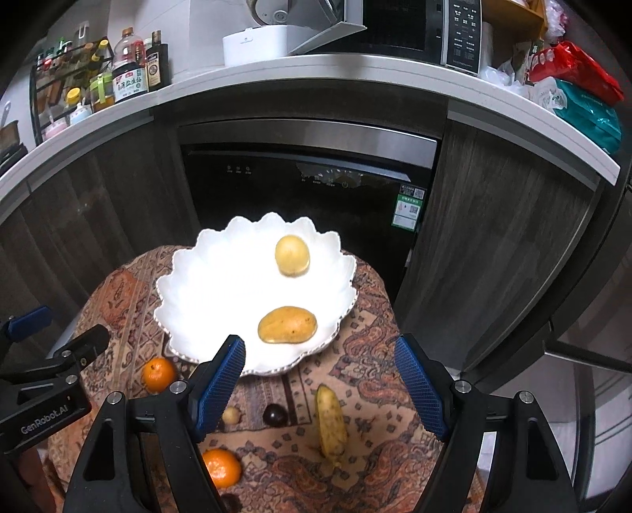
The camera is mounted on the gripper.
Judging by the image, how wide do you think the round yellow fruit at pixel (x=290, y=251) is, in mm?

52 millimetres

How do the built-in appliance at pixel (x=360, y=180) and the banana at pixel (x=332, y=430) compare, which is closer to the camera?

The banana

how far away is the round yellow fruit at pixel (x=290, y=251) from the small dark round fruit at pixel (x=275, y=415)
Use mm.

227 millimetres

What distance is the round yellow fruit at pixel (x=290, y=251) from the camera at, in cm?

35.8 centimetres

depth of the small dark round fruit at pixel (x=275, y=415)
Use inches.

9.0 inches

